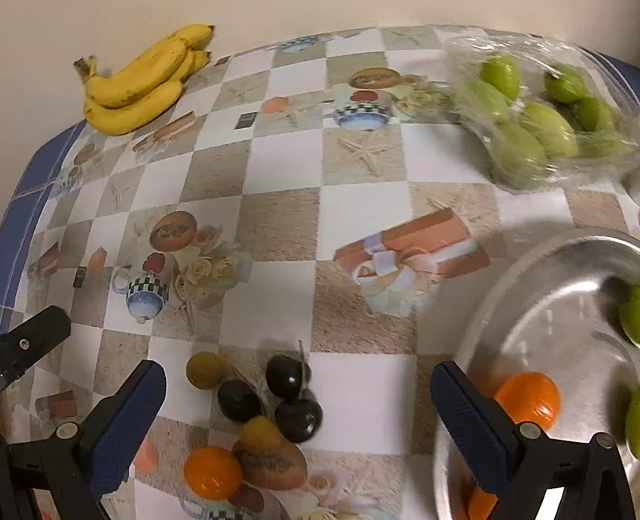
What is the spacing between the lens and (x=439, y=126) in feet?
0.786

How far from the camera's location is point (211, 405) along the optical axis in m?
0.193

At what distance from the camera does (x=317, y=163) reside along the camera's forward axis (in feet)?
0.819

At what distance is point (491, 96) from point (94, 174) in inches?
18.18

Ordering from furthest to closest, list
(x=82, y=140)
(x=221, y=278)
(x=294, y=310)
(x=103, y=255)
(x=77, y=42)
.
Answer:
(x=82, y=140)
(x=77, y=42)
(x=103, y=255)
(x=221, y=278)
(x=294, y=310)

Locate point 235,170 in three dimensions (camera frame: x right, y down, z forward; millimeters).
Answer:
(-74, -81, 268)

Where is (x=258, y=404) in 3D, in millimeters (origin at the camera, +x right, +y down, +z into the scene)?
(-37, 89, 177)

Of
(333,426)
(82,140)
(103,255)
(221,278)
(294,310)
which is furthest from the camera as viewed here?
(82,140)

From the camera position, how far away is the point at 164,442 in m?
0.187

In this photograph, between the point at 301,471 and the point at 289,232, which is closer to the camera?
the point at 301,471

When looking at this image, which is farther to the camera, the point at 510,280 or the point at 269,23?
the point at 269,23

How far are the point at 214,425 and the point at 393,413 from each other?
12.0 cm

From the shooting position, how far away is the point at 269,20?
324 mm

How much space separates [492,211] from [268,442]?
0.213 meters

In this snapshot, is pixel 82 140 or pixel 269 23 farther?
pixel 82 140

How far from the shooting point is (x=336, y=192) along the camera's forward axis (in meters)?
0.235

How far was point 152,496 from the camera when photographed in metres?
0.169

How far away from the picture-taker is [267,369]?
0.178 m

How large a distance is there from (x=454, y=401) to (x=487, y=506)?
98 millimetres

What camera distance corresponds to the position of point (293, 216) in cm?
23.5

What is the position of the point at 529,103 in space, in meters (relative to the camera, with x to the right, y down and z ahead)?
(0.173, -0.129, 0.194)

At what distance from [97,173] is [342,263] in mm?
356

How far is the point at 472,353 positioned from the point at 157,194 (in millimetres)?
300
